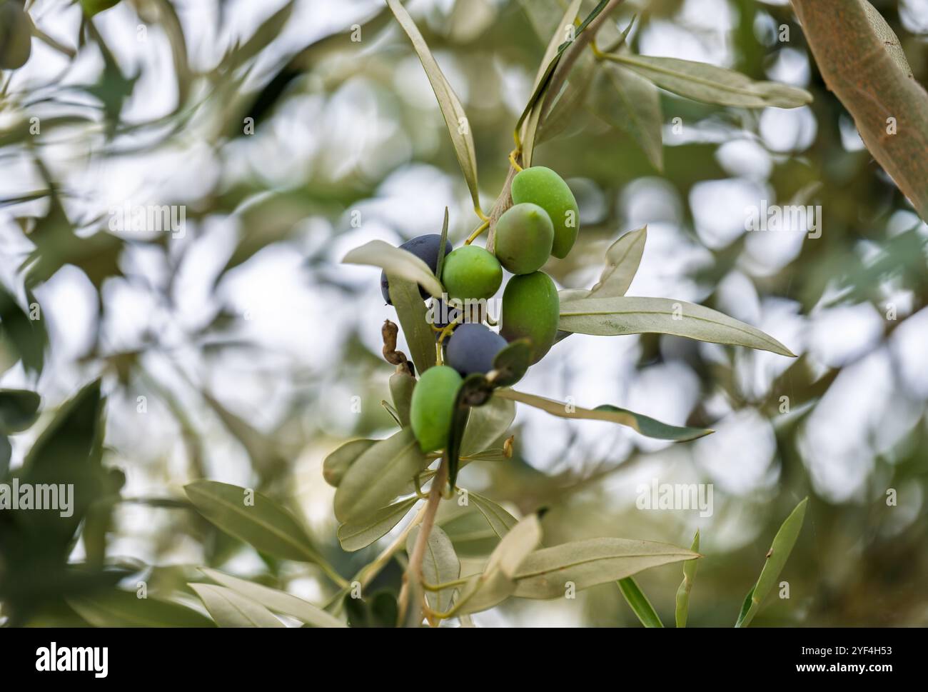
Question: Where along the depth axis is the narrow green leaf at (662, 321), counting from the camera (cm)? Round it.
Answer: Maybe 28 cm.

Question: Could you check which is nearer to the camera, pixel (291, 537) or the cluster of olives?
Answer: The cluster of olives.

Question: How much farther away does pixel (633, 93) sit than the ripening olive at (531, 312) (cm)? Round it.
Answer: 10 cm farther.

Question: depth from camera for the dark purple olive at (424, 255)
(Unit: cm) Round it.
Answer: Roughly 29 cm from the viewpoint.

